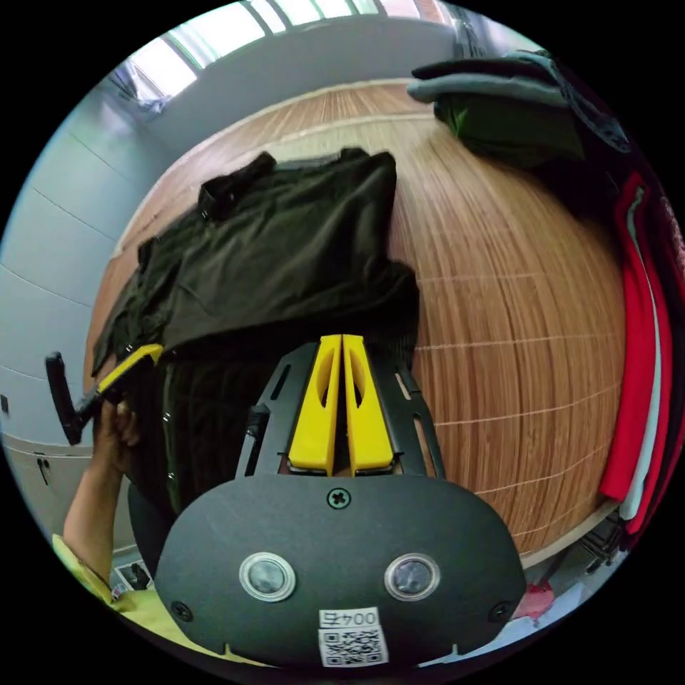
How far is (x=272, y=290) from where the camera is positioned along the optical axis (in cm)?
20.2

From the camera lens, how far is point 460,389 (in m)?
0.157

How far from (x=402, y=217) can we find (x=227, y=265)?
23.6 cm

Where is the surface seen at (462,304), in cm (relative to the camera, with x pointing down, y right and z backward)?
(-4.5, 11.3, -17.0)

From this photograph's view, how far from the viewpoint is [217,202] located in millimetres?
268

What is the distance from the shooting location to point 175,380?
0.218 meters

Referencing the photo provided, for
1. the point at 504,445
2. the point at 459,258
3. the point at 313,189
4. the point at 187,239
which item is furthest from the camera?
the point at 187,239

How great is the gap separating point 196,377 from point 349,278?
8.71 inches

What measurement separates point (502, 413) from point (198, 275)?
42.2cm

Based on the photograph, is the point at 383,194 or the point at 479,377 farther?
the point at 383,194

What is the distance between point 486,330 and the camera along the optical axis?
0.520 ft

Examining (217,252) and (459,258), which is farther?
(217,252)

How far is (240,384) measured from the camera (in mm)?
198

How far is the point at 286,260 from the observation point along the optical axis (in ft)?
0.672

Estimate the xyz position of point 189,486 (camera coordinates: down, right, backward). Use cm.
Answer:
(19.2, -21.9, -18.7)

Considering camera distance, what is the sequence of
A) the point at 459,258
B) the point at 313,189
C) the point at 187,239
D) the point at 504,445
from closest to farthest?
the point at 504,445 → the point at 459,258 → the point at 313,189 → the point at 187,239

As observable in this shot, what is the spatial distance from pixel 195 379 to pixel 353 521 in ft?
0.851

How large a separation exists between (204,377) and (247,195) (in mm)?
310

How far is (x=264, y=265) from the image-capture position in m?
0.214

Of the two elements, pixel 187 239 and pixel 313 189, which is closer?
pixel 313 189

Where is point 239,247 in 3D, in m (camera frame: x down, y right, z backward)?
(-0.143, -0.146, -0.231)

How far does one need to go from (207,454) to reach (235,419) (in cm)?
7.1

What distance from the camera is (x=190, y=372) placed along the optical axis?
8.44 inches
